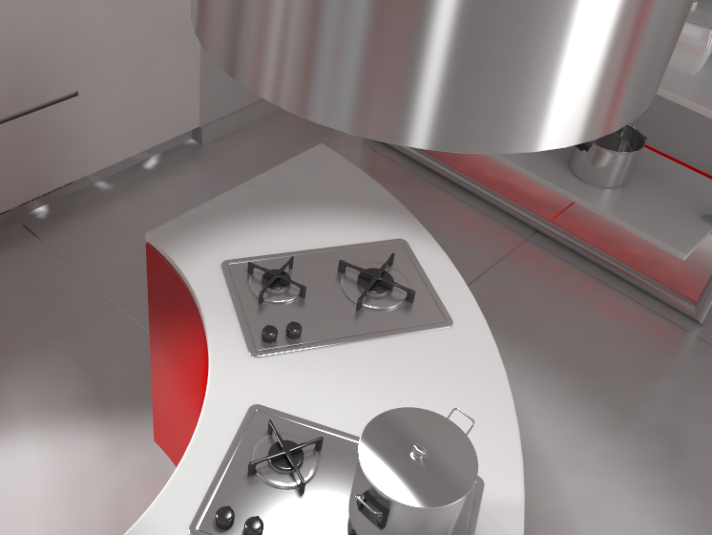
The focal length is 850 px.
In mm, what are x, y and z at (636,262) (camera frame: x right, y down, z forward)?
(1150, -23, 3545)

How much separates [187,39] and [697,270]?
7.53 ft

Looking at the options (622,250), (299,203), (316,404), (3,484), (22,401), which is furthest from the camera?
(622,250)

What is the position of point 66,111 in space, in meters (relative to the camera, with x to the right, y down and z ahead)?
(-1.09, -0.58, 3.11)

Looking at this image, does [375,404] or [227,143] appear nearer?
[375,404]

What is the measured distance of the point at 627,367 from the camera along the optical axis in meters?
3.08

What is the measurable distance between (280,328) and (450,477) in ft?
1.92

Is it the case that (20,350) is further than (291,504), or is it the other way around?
(20,350)

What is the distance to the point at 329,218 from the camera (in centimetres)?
208

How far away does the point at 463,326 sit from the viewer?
1852 millimetres

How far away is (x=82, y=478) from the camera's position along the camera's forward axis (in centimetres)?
244

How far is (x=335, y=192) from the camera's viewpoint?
2.16 meters

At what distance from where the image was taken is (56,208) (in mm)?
3328

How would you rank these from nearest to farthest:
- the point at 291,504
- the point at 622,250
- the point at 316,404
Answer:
the point at 291,504
the point at 316,404
the point at 622,250

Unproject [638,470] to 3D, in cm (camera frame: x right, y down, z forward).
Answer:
(89, 64, 274)

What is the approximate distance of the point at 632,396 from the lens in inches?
117

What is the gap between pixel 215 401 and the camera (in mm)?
1608

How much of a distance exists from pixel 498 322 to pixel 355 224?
1.25 m

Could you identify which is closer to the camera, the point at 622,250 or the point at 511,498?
the point at 511,498

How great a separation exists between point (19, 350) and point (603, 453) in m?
1.93

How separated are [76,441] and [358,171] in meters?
1.19

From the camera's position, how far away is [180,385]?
213 centimetres

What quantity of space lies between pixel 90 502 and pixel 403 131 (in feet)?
6.10
